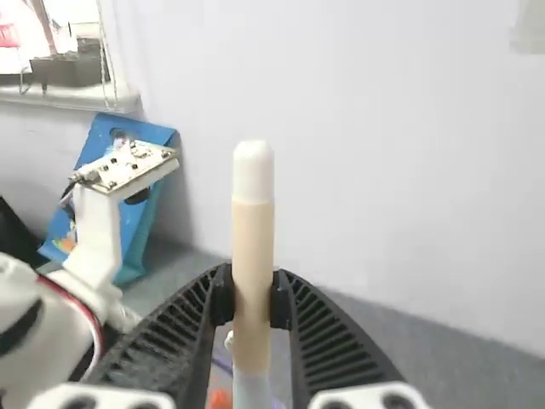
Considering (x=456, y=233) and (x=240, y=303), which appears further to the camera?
(x=456, y=233)

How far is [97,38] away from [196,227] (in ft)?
1.330

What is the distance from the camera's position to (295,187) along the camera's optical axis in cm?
57.5

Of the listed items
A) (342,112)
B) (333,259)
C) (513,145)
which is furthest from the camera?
(333,259)

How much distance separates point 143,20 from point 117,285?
426mm

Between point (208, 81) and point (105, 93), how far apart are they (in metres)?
0.225

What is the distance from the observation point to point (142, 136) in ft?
2.202

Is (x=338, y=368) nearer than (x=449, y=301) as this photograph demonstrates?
Yes

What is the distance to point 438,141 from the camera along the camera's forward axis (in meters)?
0.455

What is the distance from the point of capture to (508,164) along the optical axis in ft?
1.407

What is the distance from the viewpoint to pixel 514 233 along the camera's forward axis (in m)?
0.448

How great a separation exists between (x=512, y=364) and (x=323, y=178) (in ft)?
1.063

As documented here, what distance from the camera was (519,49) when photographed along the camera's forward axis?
1.281 ft

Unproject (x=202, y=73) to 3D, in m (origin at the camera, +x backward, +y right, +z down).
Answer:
(-0.588, -0.119, -0.200)

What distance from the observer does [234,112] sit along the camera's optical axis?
22.97 inches

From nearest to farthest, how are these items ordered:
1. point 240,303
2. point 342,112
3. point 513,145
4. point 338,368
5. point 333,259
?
point 338,368 < point 240,303 < point 513,145 < point 342,112 < point 333,259

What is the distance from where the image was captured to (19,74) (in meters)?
0.853

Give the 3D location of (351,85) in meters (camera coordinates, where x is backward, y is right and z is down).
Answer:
(-0.482, 0.089, -0.150)

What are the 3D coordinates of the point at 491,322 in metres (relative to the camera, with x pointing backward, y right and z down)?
(-0.493, 0.270, 0.150)

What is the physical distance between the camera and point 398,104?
0.463 meters

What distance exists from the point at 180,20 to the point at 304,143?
0.262 meters

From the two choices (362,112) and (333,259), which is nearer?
(362,112)

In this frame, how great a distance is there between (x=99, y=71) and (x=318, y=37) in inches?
18.04
